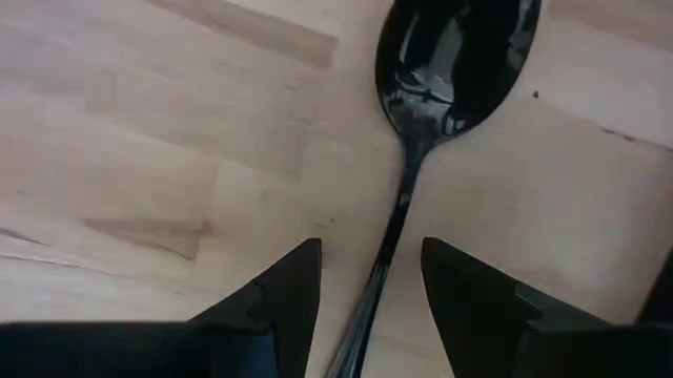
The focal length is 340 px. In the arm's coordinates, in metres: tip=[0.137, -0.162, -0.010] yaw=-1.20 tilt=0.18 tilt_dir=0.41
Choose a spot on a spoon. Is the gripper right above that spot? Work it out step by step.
Spoon: at (452, 53)
Going straight down, the gripper lands at: (370, 248)
Offset right in the image ≈ 0.019 m
Offset up in the image ≈ 0.056 m
Image right, in the arm's axes = (cos(yaw), sin(yaw)) = (cos(-1.20), sin(-1.20)) = (0.362, -0.932)
Image up, in the arm's axes = (-sin(yaw), cos(yaw)) = (0.932, 0.362)
Move = offset right × image right + offset up × image up = 0.019 × (0.362, -0.932) + 0.056 × (0.932, 0.362) = (0.059, 0.003) m
Goal = tip + move = (0.137, -0.162) + (0.059, 0.003) = (0.196, -0.159) m
Distance to move = √(0.059² + 0.003²) = 0.059 m
Lined up (within 0.02 m)? 0.059 ≥ 0.02, so no
